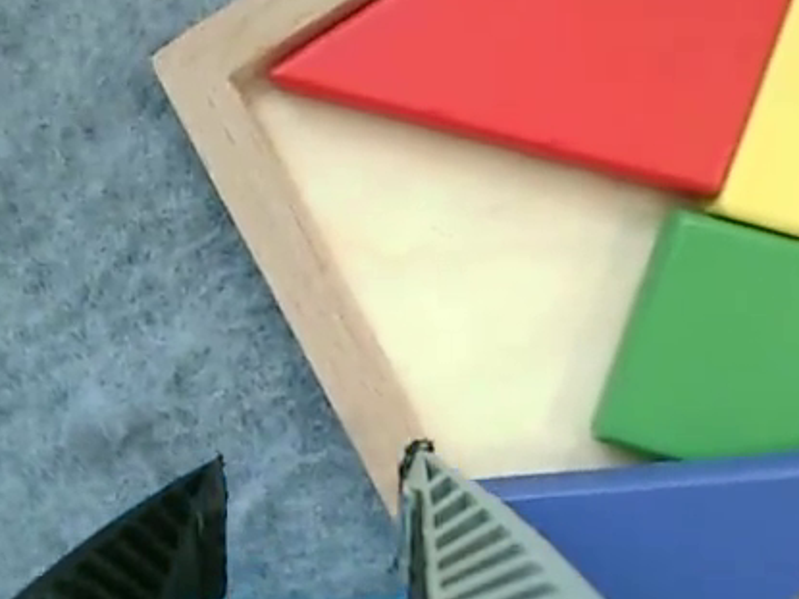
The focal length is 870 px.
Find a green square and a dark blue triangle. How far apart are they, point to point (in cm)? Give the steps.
Green square: pixel (755, 332), depth ≈ 12.4 cm
Dark blue triangle: pixel (678, 536), depth ≈ 12.2 cm
Gap in the image plane ≈ 3.1 cm
Depth gap = 12.4 − 12.2 = 0.2 cm
Straight-line distance = √(gap in the image plane² + depth gap²) = √(3.1² + 0.2²) = 3.1 cm
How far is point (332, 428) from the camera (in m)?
0.149
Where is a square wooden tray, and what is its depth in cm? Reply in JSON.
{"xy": [270, 218], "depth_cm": 13.8}
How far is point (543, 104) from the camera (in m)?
0.127
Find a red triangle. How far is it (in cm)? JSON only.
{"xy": [582, 14], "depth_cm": 12.5}
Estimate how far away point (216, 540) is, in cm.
12.0
